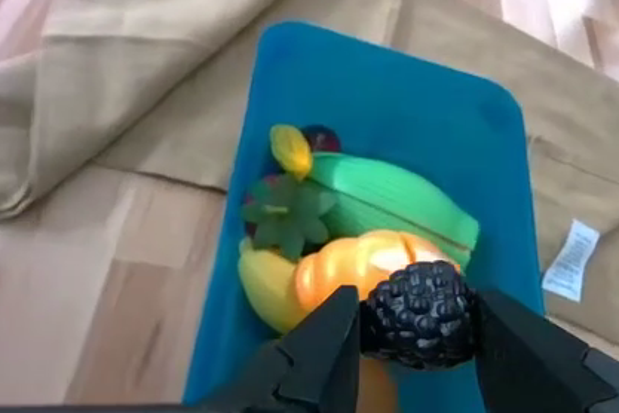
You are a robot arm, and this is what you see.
How far past the fingertips, in the pointing direction, is the tan cloth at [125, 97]?
Answer:
Around 13.7 cm.
After a 8 cm push forward along its pointing axis, is the end effector still shy of the blue container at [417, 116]? Write 1 for yes and 0 for no.
Answer:
1
Left or right: which way must the jaws travel to line up with the tan cloth?
Answer:
Left.
Relative to the gripper's current aim, how far over and up or down is the dark bumpy berry at [417, 309]?
Answer:
0.2 cm left; 0.5 cm up.
wrist view, fingers at the blue container, up or down?
Answer:
Up.
From where this photo was taken, how far away is the dark bumpy berry at [417, 309]?
Answer:
Around 10.1 cm.
wrist cam says up or down from the gripper's centerline for the tan cloth?
Answer:
Up.
